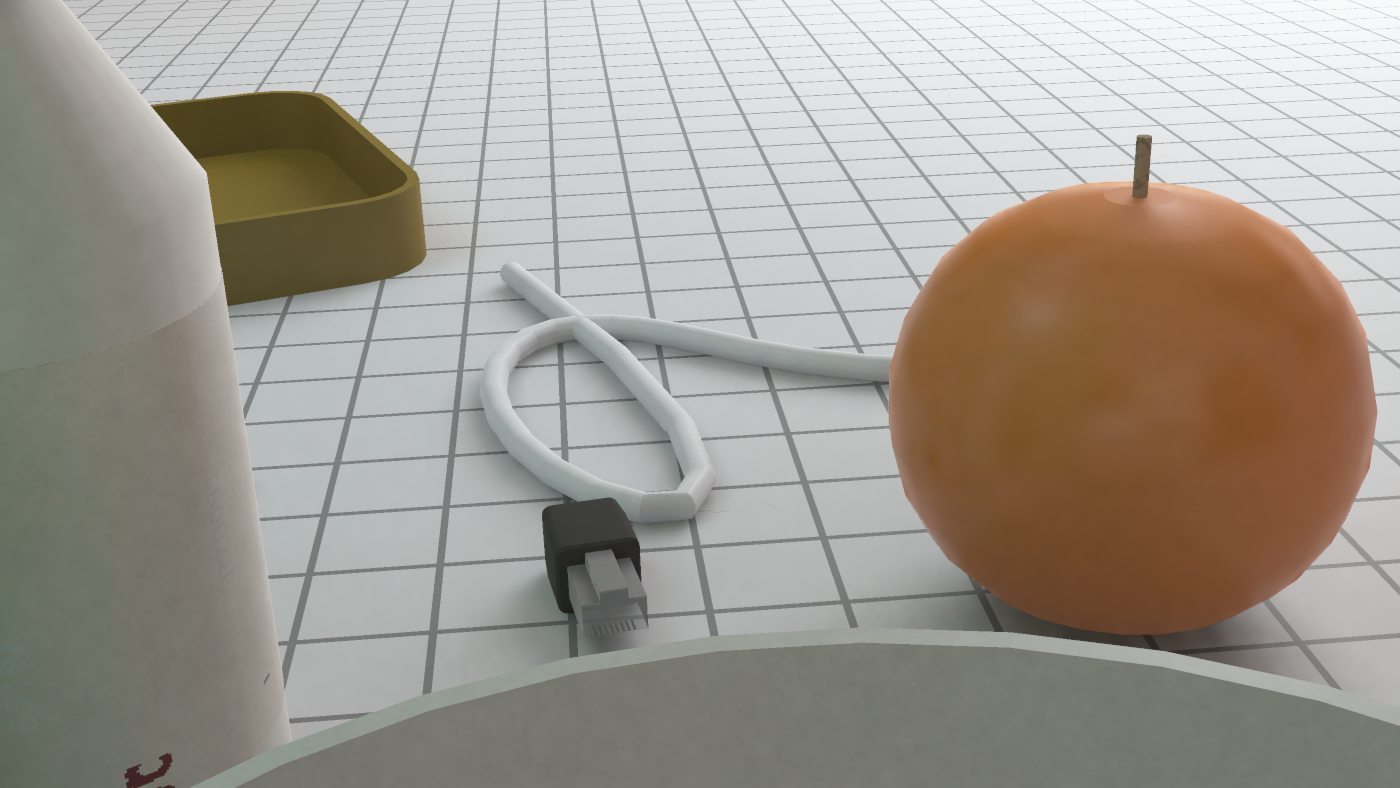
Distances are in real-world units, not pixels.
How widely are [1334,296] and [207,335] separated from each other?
0.573 ft

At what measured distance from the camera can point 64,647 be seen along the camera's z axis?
21.6 centimetres

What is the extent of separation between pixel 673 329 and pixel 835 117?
0.813 ft

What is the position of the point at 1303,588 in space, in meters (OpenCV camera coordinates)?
(0.111, 0.036, 0.307)

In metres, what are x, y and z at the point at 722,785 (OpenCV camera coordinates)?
(0.002, 0.041, 0.173)

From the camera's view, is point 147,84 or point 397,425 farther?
point 147,84

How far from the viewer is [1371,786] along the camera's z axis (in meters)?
0.157

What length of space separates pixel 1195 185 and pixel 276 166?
317 millimetres

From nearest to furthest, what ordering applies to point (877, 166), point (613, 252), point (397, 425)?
point (397, 425) → point (613, 252) → point (877, 166)

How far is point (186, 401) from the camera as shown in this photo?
0.219 meters

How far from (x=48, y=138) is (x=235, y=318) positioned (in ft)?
0.854

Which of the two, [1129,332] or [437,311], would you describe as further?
[437,311]

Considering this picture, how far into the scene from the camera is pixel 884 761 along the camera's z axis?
17.4 centimetres

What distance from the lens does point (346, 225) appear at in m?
0.473

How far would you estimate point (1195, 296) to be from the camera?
25.6 cm

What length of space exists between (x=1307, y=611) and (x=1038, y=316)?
3.36 inches

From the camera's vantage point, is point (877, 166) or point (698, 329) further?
point (877, 166)

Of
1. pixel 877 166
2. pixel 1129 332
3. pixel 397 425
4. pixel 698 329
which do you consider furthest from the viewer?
pixel 877 166

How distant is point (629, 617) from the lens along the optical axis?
0.292m

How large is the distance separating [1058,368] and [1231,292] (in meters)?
0.029

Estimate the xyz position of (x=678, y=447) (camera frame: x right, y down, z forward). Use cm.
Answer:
(-0.5, 1.2, 36.0)

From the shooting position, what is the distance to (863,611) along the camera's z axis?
30.4cm

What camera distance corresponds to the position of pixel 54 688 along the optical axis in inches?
8.56
